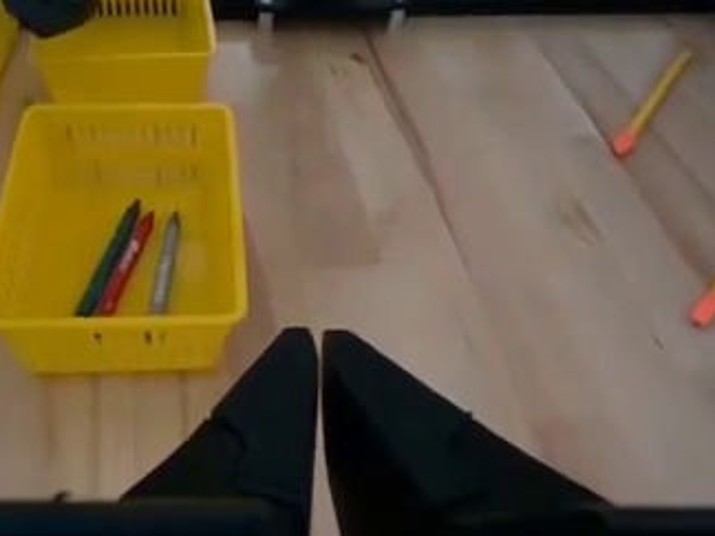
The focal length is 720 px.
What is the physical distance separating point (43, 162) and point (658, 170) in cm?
39.3

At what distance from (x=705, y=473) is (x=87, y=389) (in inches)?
11.31

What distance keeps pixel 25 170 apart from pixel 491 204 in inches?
10.76

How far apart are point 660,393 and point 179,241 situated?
26.0 centimetres

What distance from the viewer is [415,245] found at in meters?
0.420

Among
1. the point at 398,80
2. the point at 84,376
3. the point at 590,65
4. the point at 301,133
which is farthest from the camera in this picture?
the point at 590,65

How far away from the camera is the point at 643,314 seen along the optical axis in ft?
1.349

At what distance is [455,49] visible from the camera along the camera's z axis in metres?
0.572

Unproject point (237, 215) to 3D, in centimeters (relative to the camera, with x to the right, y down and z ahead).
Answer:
(-5.8, -2.5, 33.6)

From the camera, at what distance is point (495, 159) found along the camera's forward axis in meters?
0.485

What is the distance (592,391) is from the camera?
0.371 meters

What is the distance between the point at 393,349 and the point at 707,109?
0.347m

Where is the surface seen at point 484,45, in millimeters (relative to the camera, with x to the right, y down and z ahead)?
(99, -178, 580)

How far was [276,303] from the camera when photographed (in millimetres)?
376

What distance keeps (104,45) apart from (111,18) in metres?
0.035

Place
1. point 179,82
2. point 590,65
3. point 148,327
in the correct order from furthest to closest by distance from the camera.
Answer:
point 590,65 → point 179,82 → point 148,327

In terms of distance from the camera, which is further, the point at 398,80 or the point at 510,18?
the point at 510,18

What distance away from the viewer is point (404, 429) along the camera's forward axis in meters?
0.074

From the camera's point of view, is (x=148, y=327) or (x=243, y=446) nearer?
(x=243, y=446)

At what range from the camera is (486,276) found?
41.2cm

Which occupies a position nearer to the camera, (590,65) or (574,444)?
(574,444)

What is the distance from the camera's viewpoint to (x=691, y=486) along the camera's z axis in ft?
1.133

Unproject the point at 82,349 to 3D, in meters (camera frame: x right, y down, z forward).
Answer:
(-0.122, 0.036, 0.304)
